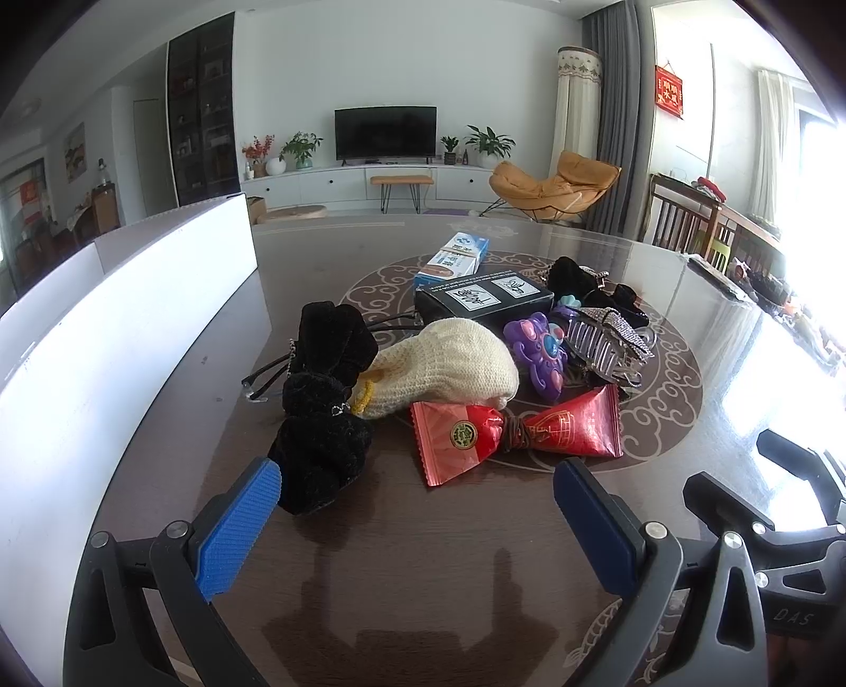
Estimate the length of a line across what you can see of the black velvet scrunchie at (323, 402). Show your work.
Real size ≈ 3.8 cm
Edge pixels: (282, 401), (361, 419)
Apparent size = sqrt((361 - 282)^2 + (419 - 401)^2) = 81 px
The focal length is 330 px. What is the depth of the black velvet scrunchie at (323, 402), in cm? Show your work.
Distance from the camera = focal length * real size / apparent size = 330 * 3.8 / 81 = 15.5 cm
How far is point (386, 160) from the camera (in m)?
2.454
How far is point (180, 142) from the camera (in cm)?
200.4
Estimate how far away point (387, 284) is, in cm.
32.4
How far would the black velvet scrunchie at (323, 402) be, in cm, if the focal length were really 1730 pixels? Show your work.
Distance from the camera = focal length * real size / apparent size = 1730 * 3.8 / 81 = 81.2 cm
